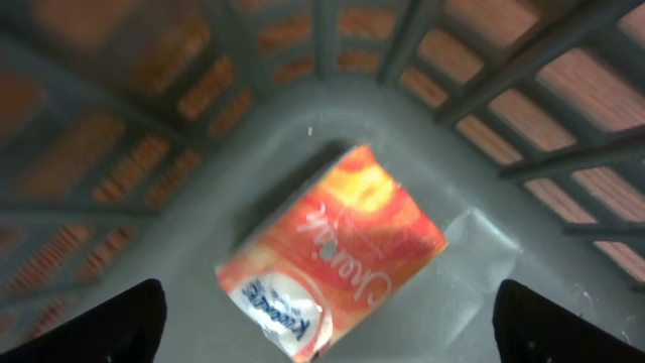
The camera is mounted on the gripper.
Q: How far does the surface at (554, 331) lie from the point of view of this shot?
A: ~64 mm
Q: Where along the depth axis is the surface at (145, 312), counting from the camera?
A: ~88 mm
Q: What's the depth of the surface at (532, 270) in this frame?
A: ~143 mm
